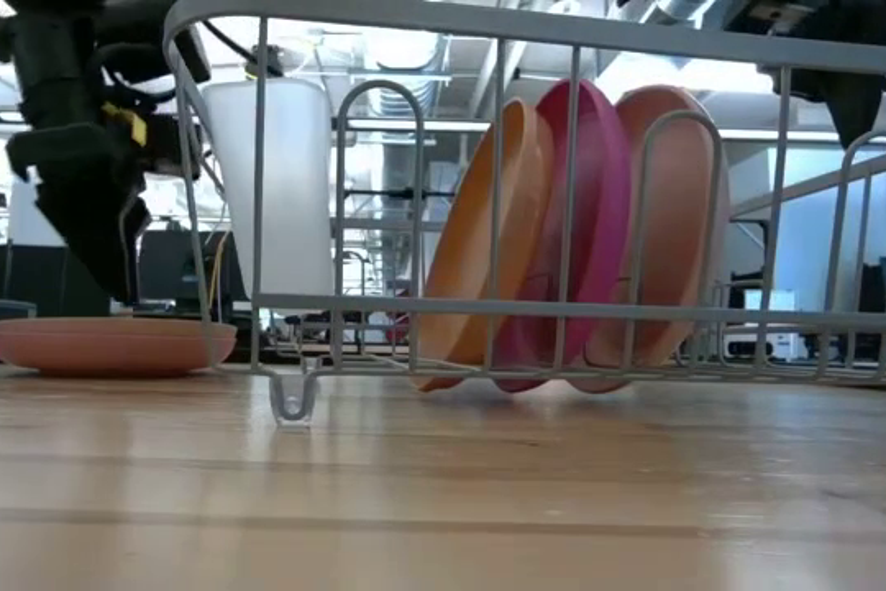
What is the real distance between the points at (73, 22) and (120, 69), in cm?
4.0
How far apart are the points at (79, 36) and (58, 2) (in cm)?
4.4
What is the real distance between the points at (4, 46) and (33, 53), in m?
0.047
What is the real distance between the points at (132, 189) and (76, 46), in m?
0.115
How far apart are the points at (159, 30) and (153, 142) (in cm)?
7.7
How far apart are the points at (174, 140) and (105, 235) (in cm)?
8.5
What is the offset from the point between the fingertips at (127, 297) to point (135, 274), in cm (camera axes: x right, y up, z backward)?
-0.4, 1.7, -2.1
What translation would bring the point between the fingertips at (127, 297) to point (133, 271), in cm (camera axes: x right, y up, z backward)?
-0.5, 2.0, -2.2
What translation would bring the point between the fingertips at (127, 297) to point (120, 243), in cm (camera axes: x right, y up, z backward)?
0.8, 3.7, 2.6
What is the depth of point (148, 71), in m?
0.393
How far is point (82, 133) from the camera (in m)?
0.305
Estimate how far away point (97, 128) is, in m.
0.307
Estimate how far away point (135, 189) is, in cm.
36.6
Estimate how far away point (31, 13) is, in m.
0.368
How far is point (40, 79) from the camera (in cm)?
36.4
